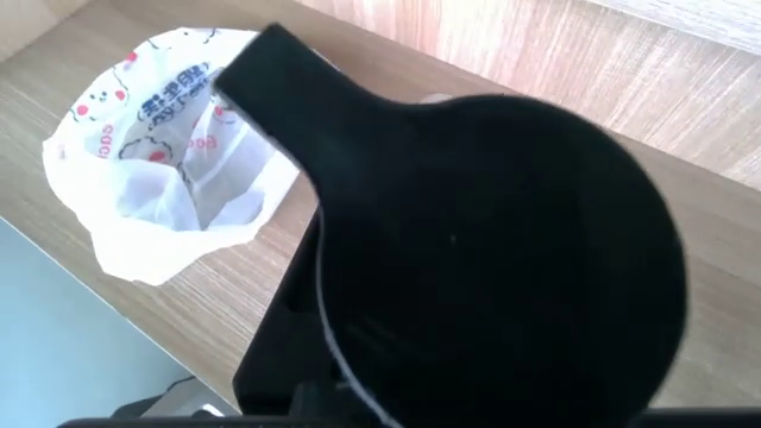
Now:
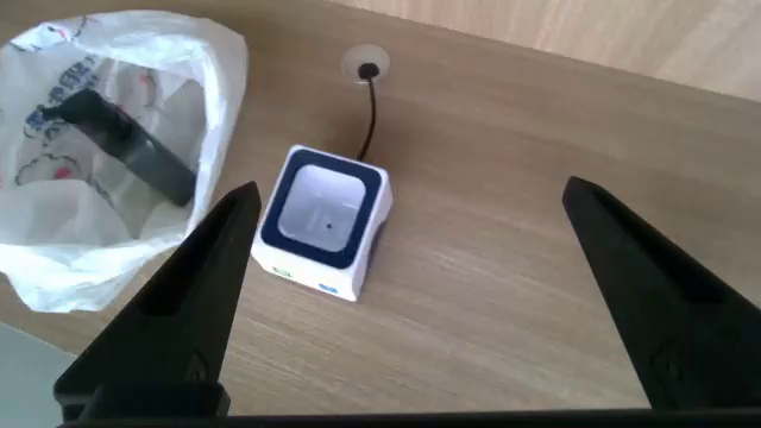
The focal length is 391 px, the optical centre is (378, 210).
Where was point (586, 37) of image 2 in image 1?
[661, 129]
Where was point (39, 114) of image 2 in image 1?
[153, 102]
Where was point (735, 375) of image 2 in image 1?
on the gripper
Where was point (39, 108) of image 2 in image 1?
[155, 97]
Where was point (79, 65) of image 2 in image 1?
[195, 68]
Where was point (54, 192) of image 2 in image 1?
[147, 171]
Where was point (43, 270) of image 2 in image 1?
[128, 237]
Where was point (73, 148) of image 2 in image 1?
[171, 136]
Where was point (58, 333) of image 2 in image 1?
[119, 296]
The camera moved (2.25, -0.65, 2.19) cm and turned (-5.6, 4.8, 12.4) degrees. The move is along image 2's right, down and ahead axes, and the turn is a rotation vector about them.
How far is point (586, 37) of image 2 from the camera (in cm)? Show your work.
Match in image 1: (661, 129)
Lens distortion: small
Corrected for the turn = (661, 129) rotated by (5.6, -4.8, -12.4) degrees = (595, 39)
Shift in x = 595 - 586 = 9 px, too small to triangulate
Depth by eye: about 41.6 cm
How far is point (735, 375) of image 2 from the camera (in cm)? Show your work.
Match in image 1: it moves with the camera, so can't triangulate
Depth by eye: about 6.3 cm
